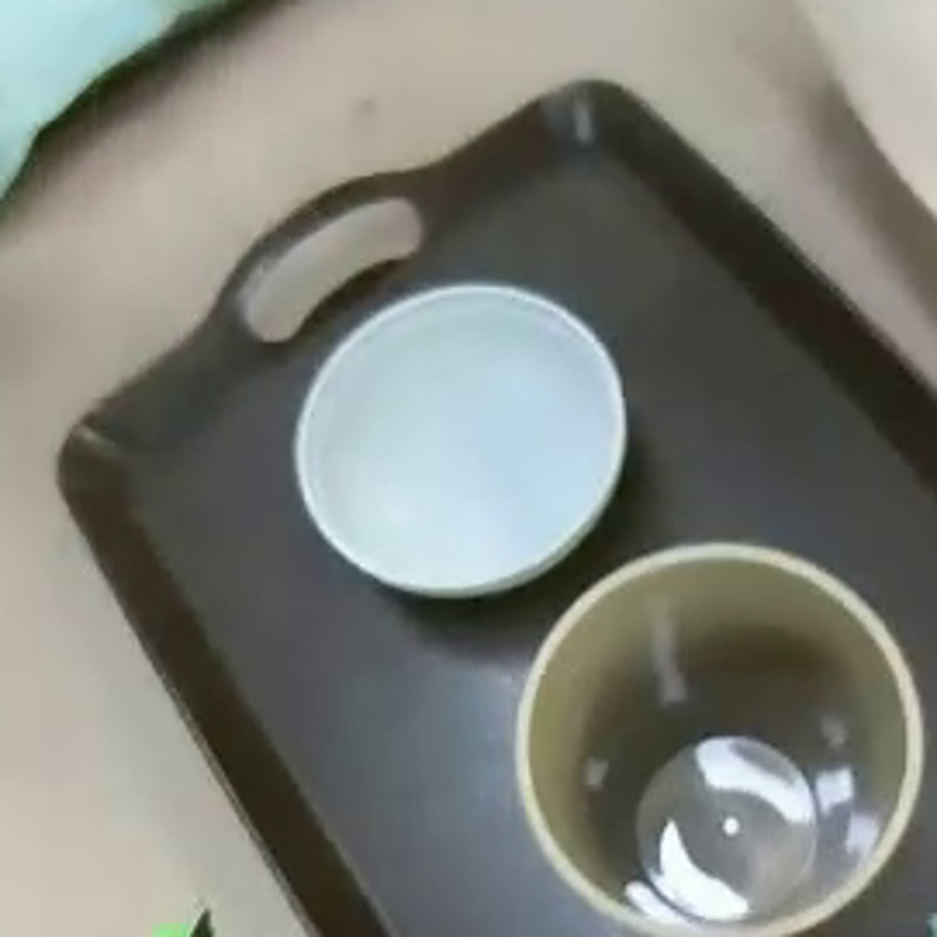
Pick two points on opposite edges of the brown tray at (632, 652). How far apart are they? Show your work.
Actual size: about 28.8 cm
Opposite edges: (313, 924), (932, 397)
Size in the image = sqrt((932 - 313)^2 + (924 - 397)^2) = 813 px
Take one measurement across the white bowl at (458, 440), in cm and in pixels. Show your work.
Actual size: about 11.3 cm
Opposite edges: (391, 581), (535, 293)
Size in the image = sqrt((535 - 391)^2 + (581 - 293)^2) = 322 px
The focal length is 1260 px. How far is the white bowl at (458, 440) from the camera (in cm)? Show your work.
Depth = focal length * actual size / size in the image = 1260 * 11.3 / 322 = 44.2 cm
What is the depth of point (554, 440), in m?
0.441
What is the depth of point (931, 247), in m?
0.477
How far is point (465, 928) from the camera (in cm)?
42.0
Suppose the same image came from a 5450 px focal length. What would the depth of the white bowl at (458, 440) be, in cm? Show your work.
Depth = focal length * actual size / size in the image = 5450 * 11.3 / 322 = 191.3 cm
